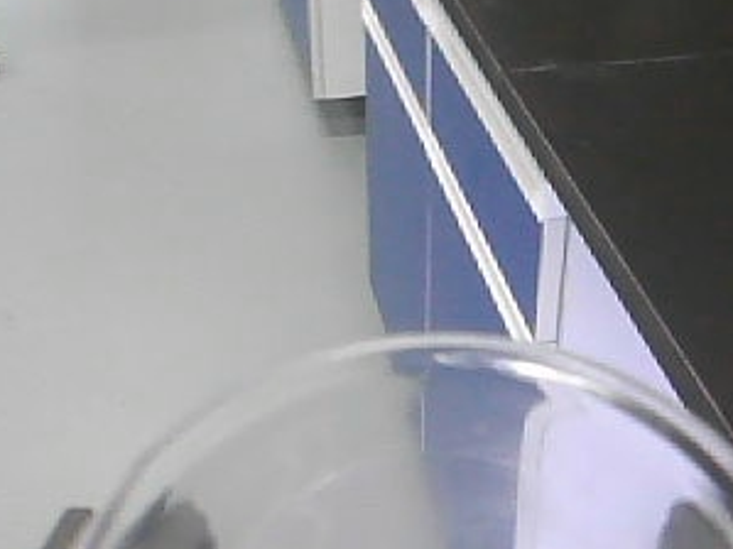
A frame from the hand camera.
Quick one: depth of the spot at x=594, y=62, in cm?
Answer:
Roughly 91.7cm from the viewpoint.
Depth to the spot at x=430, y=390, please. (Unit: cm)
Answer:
11.3cm, roughly.
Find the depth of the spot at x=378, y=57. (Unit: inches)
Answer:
The camera is 60.5in from the spot at x=378, y=57.
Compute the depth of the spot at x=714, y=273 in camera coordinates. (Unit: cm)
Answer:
It's 66.6cm away.
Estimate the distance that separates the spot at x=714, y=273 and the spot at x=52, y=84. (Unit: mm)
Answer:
Somewhere around 2286mm.
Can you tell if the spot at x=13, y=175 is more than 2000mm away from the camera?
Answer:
yes
